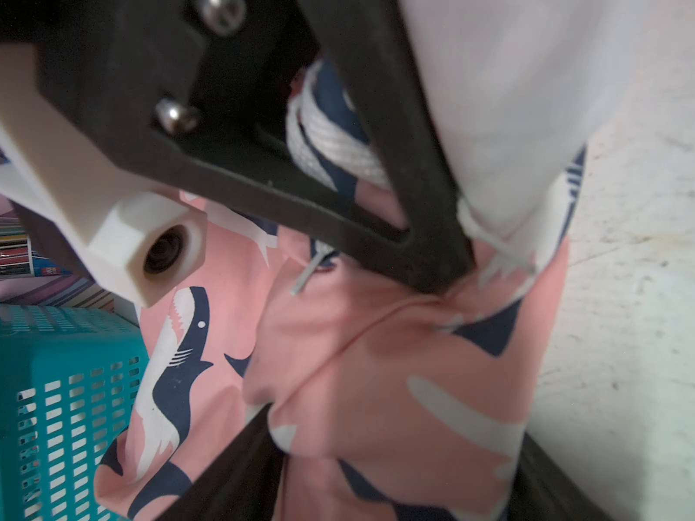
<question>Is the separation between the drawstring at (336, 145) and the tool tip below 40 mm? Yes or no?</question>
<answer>No</answer>
